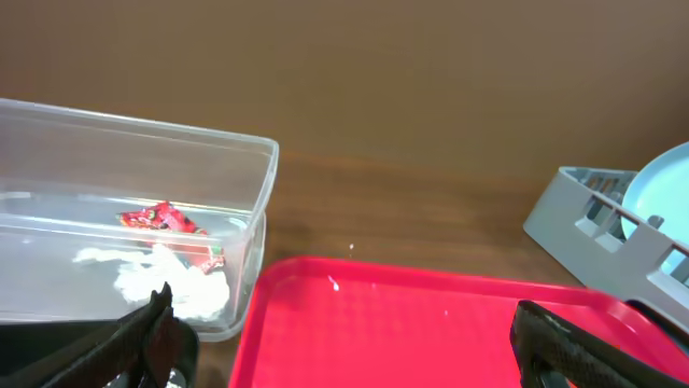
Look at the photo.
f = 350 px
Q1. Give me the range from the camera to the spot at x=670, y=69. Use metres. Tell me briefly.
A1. Measured from the camera, the spot at x=670, y=69 is 0.615 m away.

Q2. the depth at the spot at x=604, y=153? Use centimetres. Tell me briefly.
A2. The spot at x=604, y=153 sits 69.0 cm from the camera.

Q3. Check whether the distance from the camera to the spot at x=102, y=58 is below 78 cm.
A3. yes

